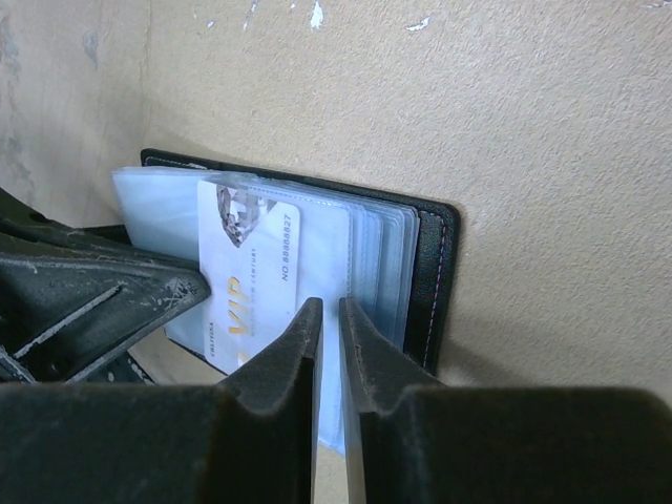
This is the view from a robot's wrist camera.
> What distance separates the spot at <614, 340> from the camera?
11.3 cm.
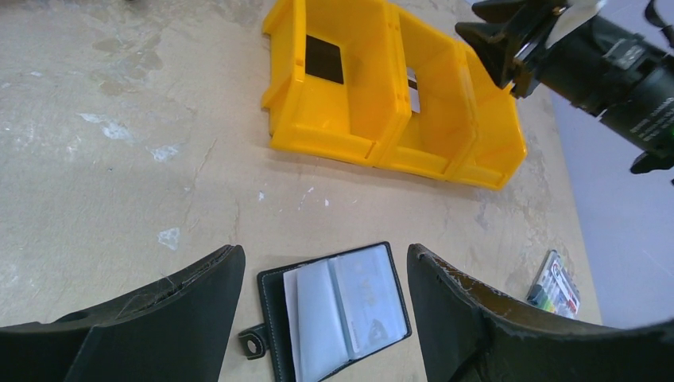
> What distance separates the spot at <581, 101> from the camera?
25.5 cm.
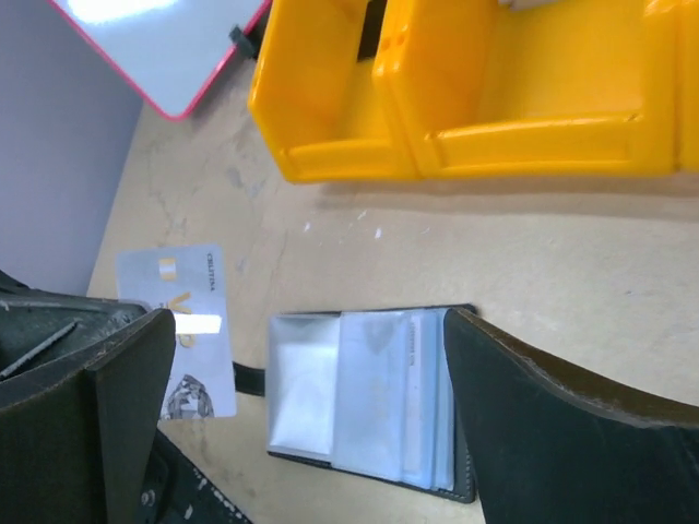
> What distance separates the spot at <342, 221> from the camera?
35.0 cm.
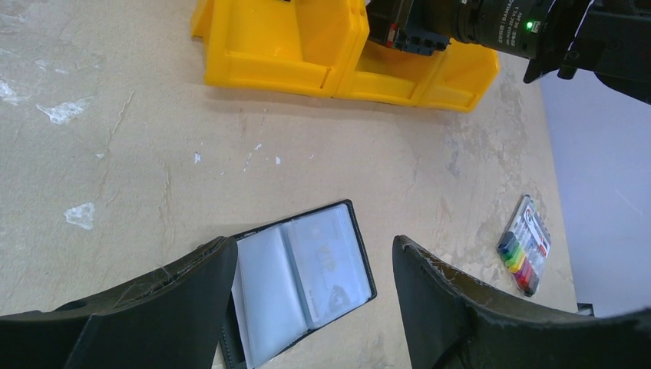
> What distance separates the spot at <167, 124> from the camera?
25.1 cm.
